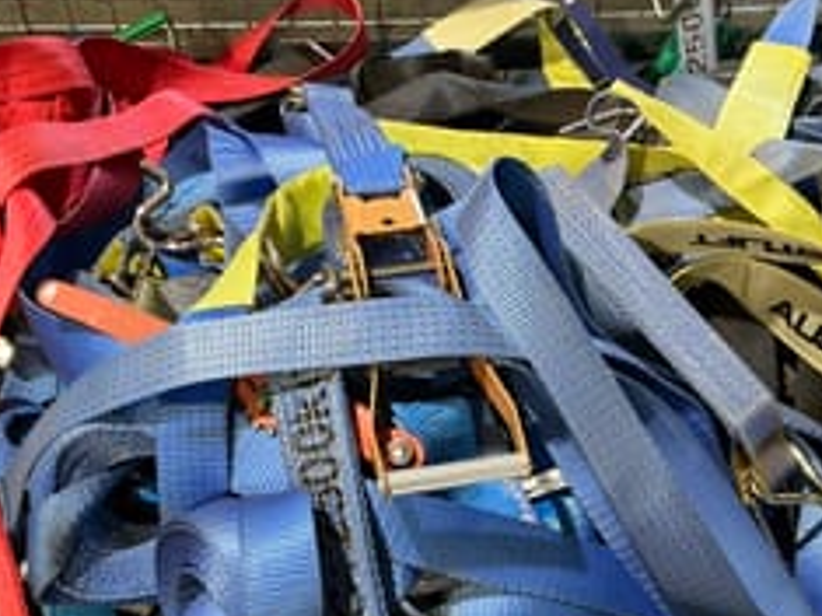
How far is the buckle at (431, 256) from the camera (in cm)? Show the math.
Endpoints: (409, 174), (462, 490)
True span ≈ 24.0 cm
Span in pixels = √((462 - 409)² + (490 - 174)²) = 320 px
Focal length ≈ 1410 px
Distance from the camera = focal length × true span / span in pixels = 1410 × 24.0 / 320 = 105.8 cm
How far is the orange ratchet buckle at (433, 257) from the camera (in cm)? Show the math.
Endpoints: (408, 173), (464, 488)
True span ≈ 24.0 cm
Span in pixels = √((464 - 408)² + (488 - 173)²) = 320 px
Distance from the camera = focal length × true span / span in pixels = 1410 × 24.0 / 320 = 105.8 cm
